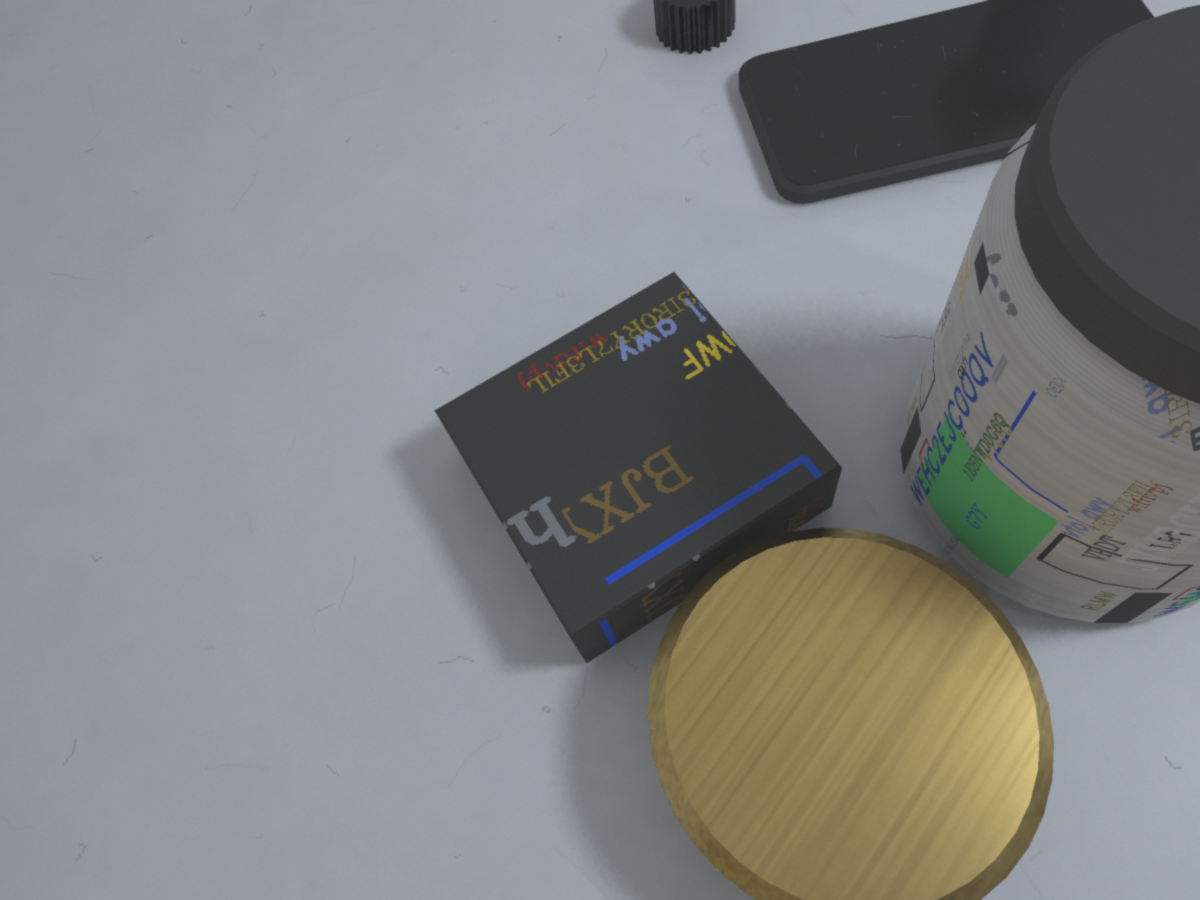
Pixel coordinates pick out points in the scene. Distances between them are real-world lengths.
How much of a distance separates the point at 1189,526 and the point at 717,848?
109 mm

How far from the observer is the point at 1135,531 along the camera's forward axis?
0.544 feet

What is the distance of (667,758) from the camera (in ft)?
0.606

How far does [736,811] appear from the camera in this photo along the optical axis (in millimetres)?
177

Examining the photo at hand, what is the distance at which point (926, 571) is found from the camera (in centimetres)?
19.4

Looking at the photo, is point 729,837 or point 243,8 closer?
point 729,837

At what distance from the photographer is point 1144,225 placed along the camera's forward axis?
0.443ft

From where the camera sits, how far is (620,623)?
0.218 m

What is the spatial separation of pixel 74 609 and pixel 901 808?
9.25 inches

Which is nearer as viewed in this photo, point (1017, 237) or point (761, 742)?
point (1017, 237)

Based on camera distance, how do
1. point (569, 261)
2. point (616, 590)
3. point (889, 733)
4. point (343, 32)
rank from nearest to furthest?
point (889, 733) < point (616, 590) < point (569, 261) < point (343, 32)

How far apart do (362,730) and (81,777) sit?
7.9 cm

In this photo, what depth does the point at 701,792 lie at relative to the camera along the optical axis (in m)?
0.180

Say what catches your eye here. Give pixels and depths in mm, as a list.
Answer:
- phone [917, 92]: 294 mm

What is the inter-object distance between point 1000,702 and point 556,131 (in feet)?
0.796

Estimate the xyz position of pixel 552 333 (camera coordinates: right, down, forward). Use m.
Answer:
(-0.015, -0.038, 0.280)

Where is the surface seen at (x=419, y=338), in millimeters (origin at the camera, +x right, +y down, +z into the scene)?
(-60, -37, 286)

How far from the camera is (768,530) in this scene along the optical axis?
0.225 meters
